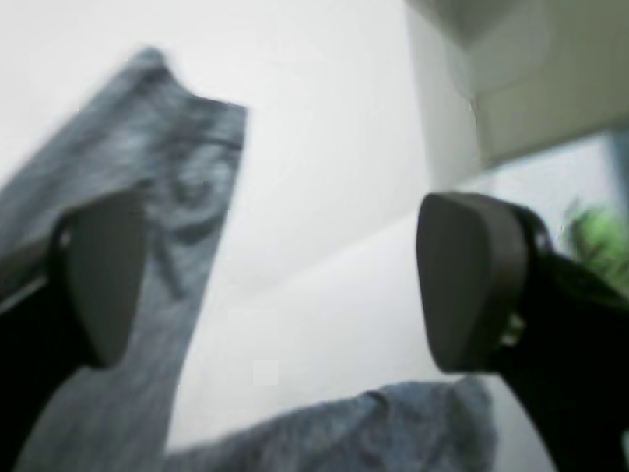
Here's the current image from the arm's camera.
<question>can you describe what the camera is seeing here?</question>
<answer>it's a blurry, tilted view with two dark gripper fingers at the left and right edges. between and behind them is a smooth white surface, with crumpled grey-blue fabric on the left and along the bottom. a beige boxy shape sits in the upper right, with a blurry patch of green below it.</answer>
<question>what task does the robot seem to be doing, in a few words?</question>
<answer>unclear, maybe handling the fabric</answer>
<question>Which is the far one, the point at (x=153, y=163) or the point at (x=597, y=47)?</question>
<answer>Probably the point at (x=597, y=47).</answer>
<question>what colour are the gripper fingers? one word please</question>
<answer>black</answer>
